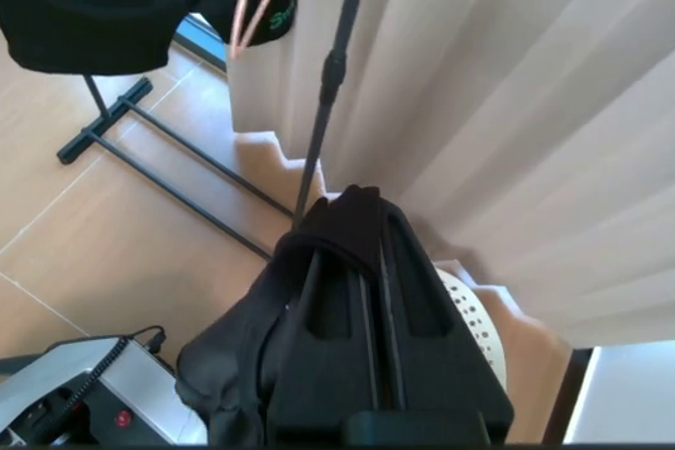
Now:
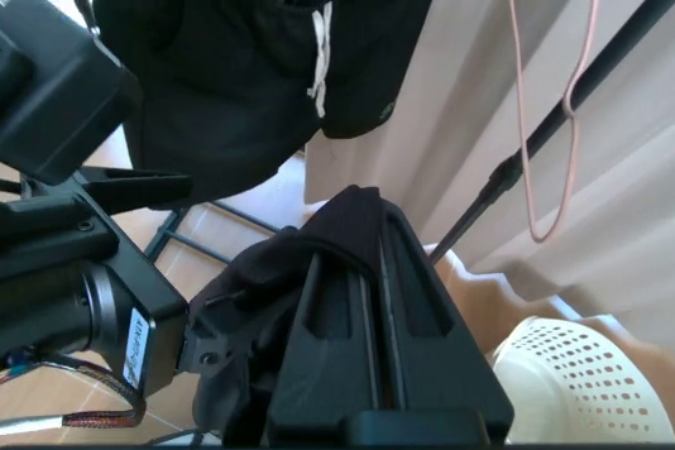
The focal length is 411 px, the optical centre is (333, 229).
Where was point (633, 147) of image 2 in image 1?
[496, 90]
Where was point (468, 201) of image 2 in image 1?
[371, 144]
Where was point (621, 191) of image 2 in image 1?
[495, 143]
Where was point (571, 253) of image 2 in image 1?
[461, 210]
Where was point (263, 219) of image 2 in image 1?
[192, 141]
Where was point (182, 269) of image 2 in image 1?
[97, 174]
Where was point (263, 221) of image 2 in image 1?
[191, 144]
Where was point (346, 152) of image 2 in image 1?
[267, 79]
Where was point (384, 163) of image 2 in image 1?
[296, 92]
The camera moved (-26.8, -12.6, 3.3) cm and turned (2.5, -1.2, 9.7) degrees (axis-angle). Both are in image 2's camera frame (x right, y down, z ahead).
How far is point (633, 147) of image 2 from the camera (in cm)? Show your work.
Same point in image 1: (496, 90)
Lens distortion: small
With the camera's turn undone = (496, 90) rotated by (-2.5, 1.2, -9.7) degrees = (479, 83)
Shift in x = 479 - 633 = -154 px
Pixels from centre = 479 - 333 = 146 px
Depth = (focal length × move right - pixels from centre × move ahead) / shift = (411 × (-26.8) - 146 × 3.3) / (-154) = (-11014.8 - 481.8) / (-154) = -11496.6 / (-154) = 74.7 cm
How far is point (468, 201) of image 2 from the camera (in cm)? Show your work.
Same point in image 1: (371, 144)
Lens distortion: small
With the camera's turn undone = (371, 144) rotated by (-2.5, 1.2, -9.7) degrees = (366, 156)
Shift in x = 366 - 468 = -102 px
Pixels from centre = 366 - 333 = 33 px
Depth = (focal length × move right - pixels from centre × move ahead) / shift = (411 × (-26.8) - 33 × 3.3) / (-102) = (-11014.8 - 108.9) / (-102) = -11123.7 / (-102) = 109.1 cm
